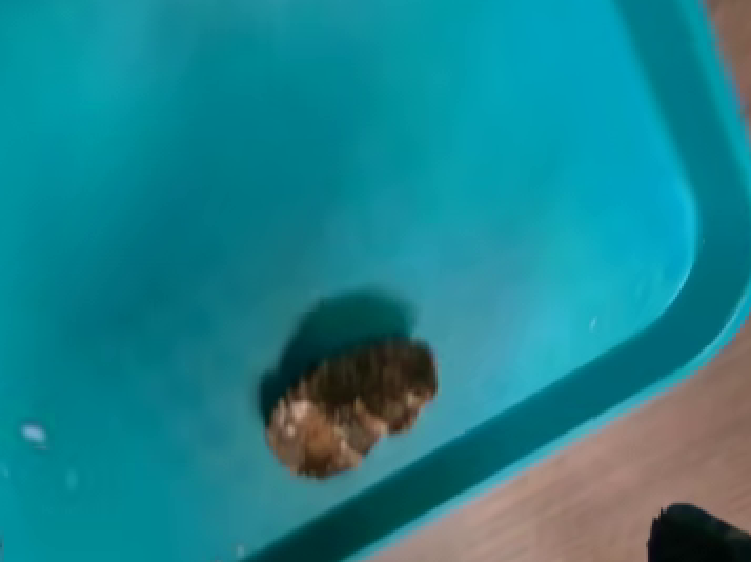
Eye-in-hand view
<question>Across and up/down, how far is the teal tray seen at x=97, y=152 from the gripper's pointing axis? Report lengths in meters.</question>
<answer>To center the teal tray seen at x=97, y=152 on the tool axis, the gripper moves 0.065 m left and 0.021 m up.</answer>
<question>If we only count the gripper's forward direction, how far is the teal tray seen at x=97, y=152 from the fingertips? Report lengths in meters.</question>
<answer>In the pointing direction, the distance still to close between the jaws and the teal tray seen at x=97, y=152 is 0.123 m.</answer>
